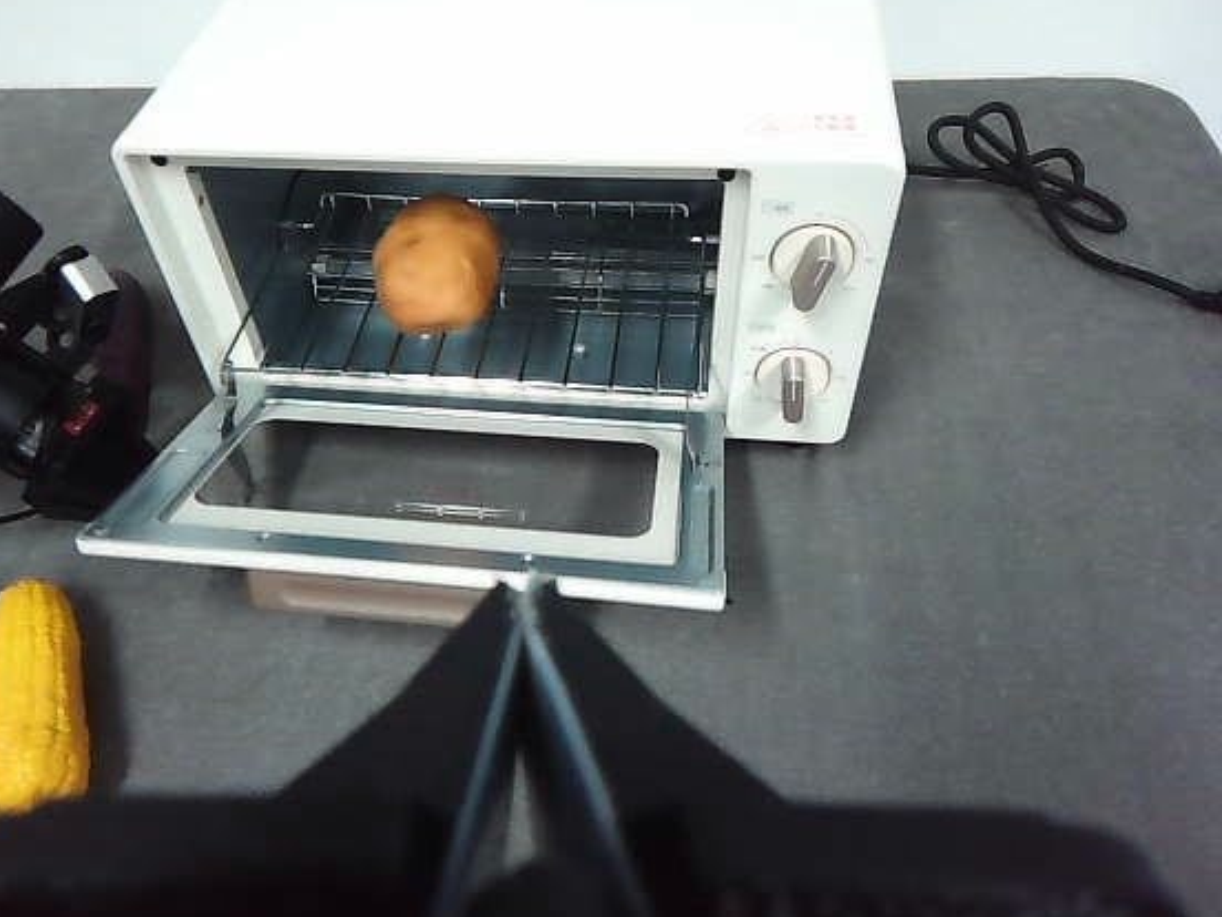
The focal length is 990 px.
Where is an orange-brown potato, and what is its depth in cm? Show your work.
Position in the image: (439, 264)
Opposite edges: (428, 196), (446, 332)
Span in the image = sqrt((446 - 428)^2 + (332 - 196)^2) = 137 px
Real span: about 7.4 cm
Distance from the camera = focal length * real span / span in the image = 990 * 7.4 / 137 = 53.5 cm
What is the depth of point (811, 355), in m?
0.494
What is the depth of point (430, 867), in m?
0.066
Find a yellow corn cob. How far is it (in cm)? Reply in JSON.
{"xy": [32, 696], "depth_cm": 45.2}
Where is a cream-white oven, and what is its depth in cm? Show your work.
Position in the image: (534, 60)
Opposite edges: (169, 290), (879, 290)
Span in the image = 879 - 169 = 710 px
Real span: about 36.0 cm
Distance from the camera = focal length * real span / span in the image = 990 * 36.0 / 710 = 50.2 cm
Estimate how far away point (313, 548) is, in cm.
45.8
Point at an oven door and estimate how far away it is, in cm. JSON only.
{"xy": [401, 550], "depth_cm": 45.7}
